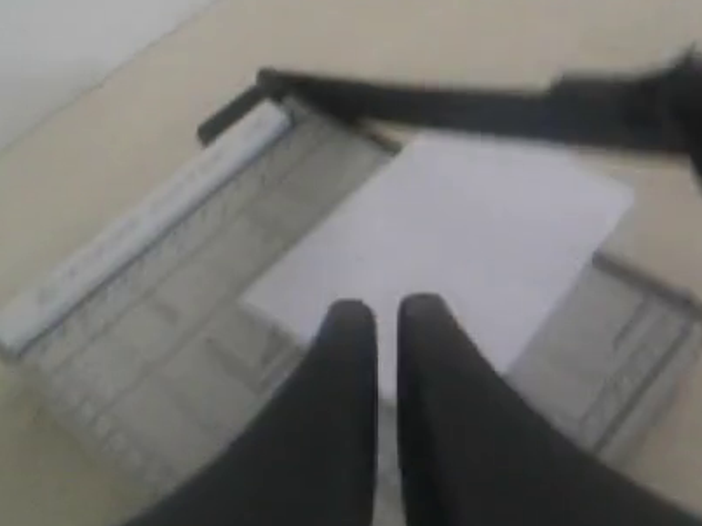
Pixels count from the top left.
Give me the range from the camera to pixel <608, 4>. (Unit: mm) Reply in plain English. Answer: The camera is 469 millimeters from pixel <608, 4>.
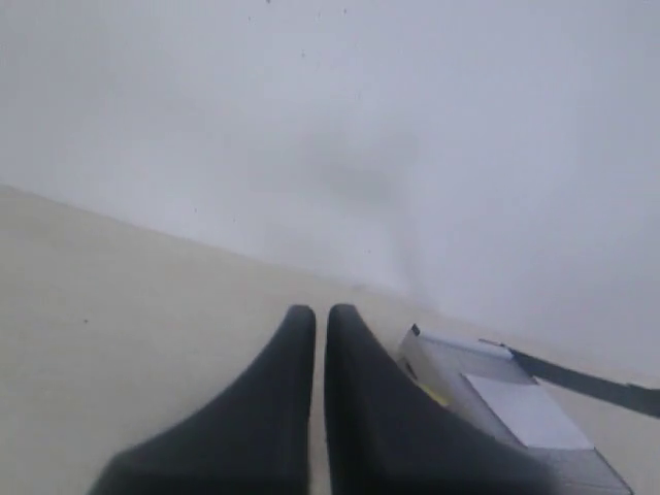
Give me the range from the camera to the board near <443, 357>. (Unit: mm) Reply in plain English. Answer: The camera is 636 millimeters from the board near <443, 357>.
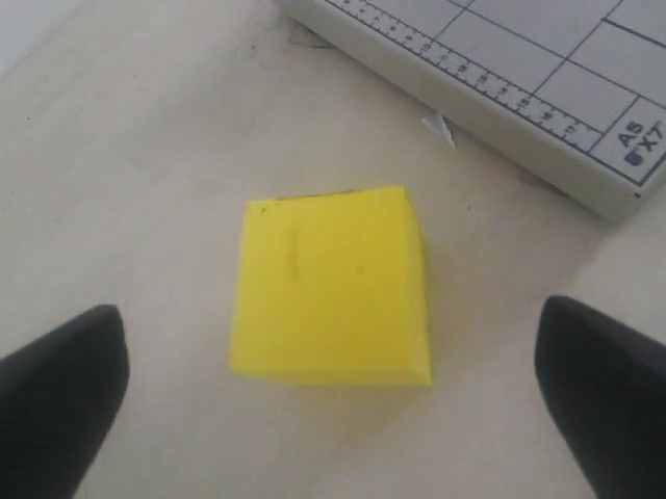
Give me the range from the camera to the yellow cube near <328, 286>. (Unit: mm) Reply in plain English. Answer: The camera is 165 millimeters from the yellow cube near <328, 286>.
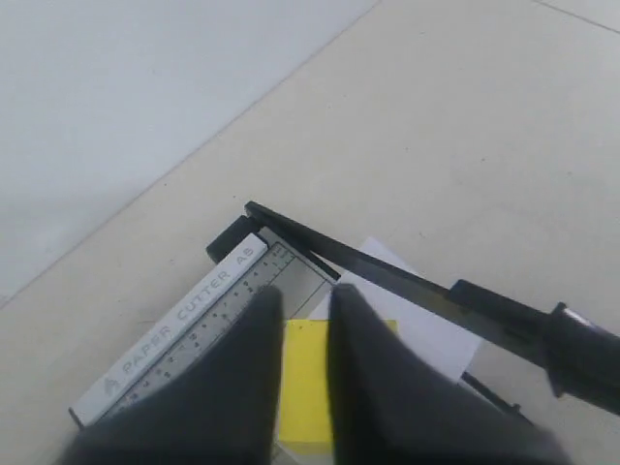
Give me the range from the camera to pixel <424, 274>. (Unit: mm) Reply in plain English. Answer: The camera is 360 millimeters from pixel <424, 274>.
